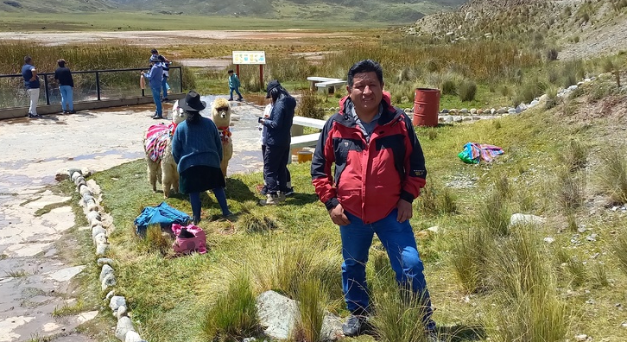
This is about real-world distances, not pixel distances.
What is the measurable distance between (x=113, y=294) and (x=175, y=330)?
3.58 feet

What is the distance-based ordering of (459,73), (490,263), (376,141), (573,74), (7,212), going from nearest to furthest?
1. (376,141)
2. (490,263)
3. (7,212)
4. (573,74)
5. (459,73)

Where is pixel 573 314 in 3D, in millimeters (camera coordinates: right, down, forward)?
(1704, 941, 3868)

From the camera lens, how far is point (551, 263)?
4.60m

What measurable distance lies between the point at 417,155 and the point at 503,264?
1.29m

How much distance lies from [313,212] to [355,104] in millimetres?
3958

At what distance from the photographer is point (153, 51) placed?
1745 centimetres

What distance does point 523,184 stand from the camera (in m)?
7.65

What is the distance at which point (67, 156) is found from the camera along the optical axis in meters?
11.7

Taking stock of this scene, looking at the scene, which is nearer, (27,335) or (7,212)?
(27,335)

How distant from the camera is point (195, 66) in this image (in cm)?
3094

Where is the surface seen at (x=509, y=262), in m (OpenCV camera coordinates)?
(1.46, 0.68, 4.38)

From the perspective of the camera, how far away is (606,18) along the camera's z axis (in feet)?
89.7

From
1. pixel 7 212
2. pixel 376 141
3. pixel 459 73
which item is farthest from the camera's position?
pixel 459 73

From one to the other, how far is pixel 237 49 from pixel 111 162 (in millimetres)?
39218

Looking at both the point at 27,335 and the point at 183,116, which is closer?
the point at 27,335

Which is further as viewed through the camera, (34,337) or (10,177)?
(10,177)

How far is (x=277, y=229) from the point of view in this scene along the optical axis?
7.06m

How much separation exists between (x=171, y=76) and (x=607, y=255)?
57.1ft

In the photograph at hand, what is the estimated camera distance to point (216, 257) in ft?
20.1

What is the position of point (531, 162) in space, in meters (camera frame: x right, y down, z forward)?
(3.16, -0.12, 8.57)

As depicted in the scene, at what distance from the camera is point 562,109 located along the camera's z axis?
10.2m

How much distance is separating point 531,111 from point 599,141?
11.0 ft
